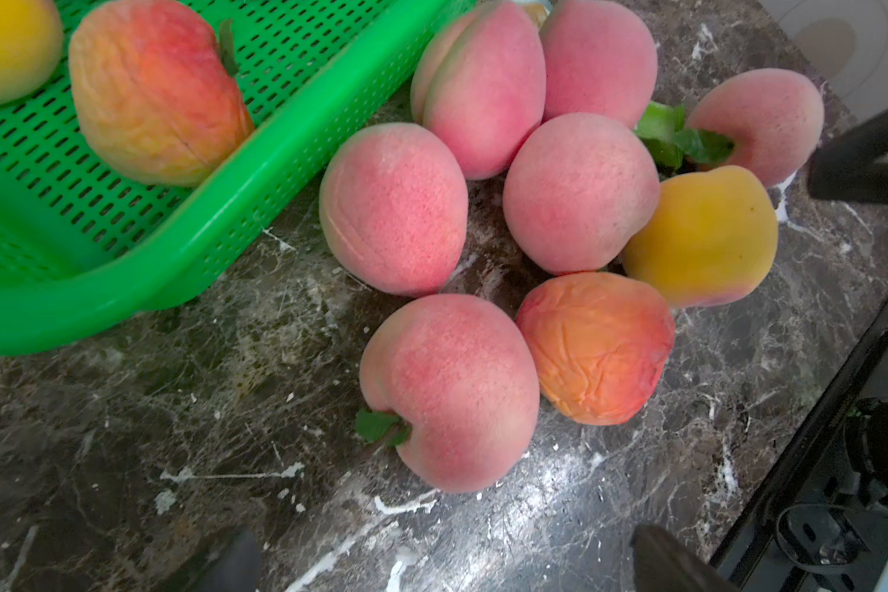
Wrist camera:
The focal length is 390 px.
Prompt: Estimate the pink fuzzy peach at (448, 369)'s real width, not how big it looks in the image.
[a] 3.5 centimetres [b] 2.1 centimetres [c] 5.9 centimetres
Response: c

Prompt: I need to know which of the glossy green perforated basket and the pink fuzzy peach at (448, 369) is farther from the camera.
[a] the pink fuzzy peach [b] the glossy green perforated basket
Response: b

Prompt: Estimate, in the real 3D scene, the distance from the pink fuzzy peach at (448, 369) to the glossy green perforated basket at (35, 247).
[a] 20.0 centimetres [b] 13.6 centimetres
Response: a

